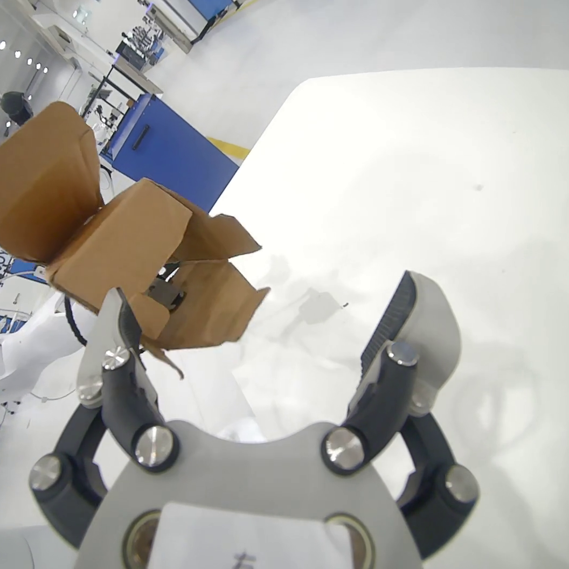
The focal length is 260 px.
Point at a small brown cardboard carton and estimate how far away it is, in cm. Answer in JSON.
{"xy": [32, 196], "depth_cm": 13.0}
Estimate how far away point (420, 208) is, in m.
0.336
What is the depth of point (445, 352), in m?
0.075
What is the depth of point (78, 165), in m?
0.147
